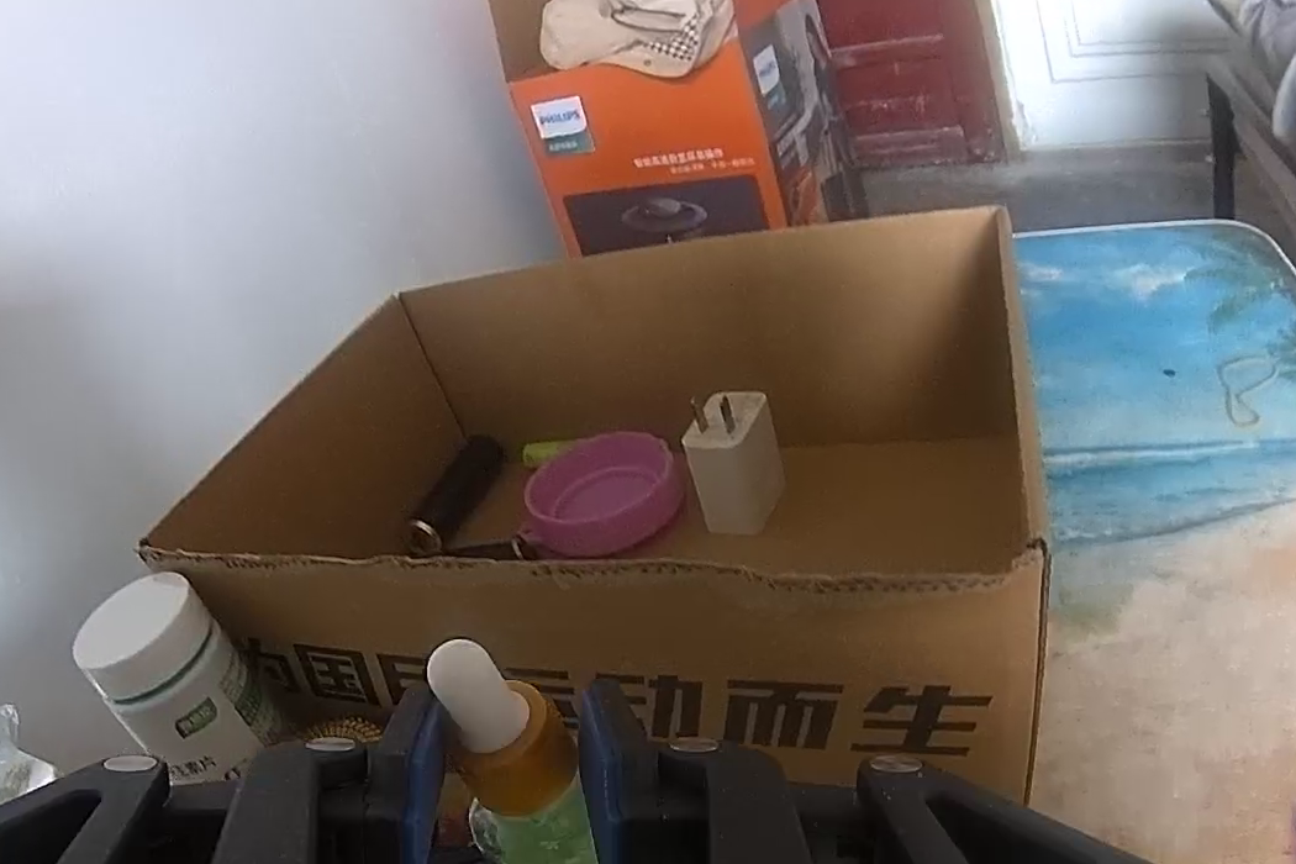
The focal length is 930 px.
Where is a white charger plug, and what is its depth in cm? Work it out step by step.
Pixel: (733, 464)
Edges: (718, 391), (751, 536)
Size in pixels = sqrt((751 - 718)**2 + (536 - 391)**2) = 149 px
Actual size ~ 6.2 cm
Distance = focal length * actual size / size in pixels = 930 * 6.2 / 149 = 38.7 cm
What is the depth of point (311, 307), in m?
1.179
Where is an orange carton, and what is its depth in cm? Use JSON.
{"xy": [669, 162], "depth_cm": 132.7}
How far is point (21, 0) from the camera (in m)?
0.792
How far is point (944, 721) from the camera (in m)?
0.210
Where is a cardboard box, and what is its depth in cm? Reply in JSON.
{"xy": [768, 631], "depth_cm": 21.4}
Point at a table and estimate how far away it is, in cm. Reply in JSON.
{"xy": [1262, 631], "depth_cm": 23.6}
